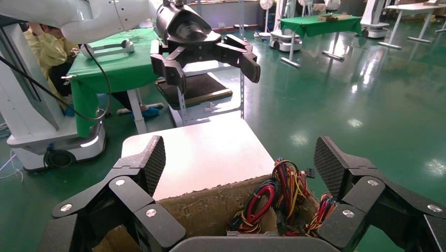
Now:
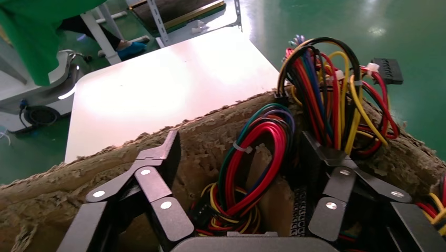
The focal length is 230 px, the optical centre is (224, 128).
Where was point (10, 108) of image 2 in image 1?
[36, 149]
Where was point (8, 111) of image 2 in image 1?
[33, 151]
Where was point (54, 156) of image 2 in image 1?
[61, 196]
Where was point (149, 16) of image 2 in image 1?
[170, 92]
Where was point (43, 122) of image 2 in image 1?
[58, 164]
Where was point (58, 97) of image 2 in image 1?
[80, 145]
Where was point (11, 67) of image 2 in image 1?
[51, 116]
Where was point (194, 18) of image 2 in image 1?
[207, 99]
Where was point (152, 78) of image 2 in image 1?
[182, 146]
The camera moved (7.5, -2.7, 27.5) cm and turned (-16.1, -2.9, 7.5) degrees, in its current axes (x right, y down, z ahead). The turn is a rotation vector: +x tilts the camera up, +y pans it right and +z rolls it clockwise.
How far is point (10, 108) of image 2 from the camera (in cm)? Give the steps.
Match in image 1: (36, 149)
Lens distortion: small
Without the rotation = (36, 149) rotated by (16.1, 2.9, -7.5) degrees = (55, 107)
Shift in x = 55 - 10 = 45 px
Pixels from centre = 55 - 224 = -169 px
Depth = (focal length * move right - pixels from centre * move ahead) / shift = (230 * 7.5 - (-169) * 27.5) / 45 = (1725 - (-4647.5)) / 45 = 6372.5 / 45 = 141.6 cm
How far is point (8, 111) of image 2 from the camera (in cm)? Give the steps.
Match in image 1: (33, 151)
Lens distortion: small
Without the rotation = (33, 151) rotated by (16.1, 2.9, -7.5) degrees = (53, 110)
Shift in x = 53 - 8 = 45 px
Pixels from centre = 53 - 224 = -171 px
Depth = (focal length * move right - pixels from centre * move ahead) / shift = (230 * 7.5 - (-171) * 27.5) / 45 = (1725 - (-4702.5)) / 45 = 6427.5 / 45 = 142.8 cm
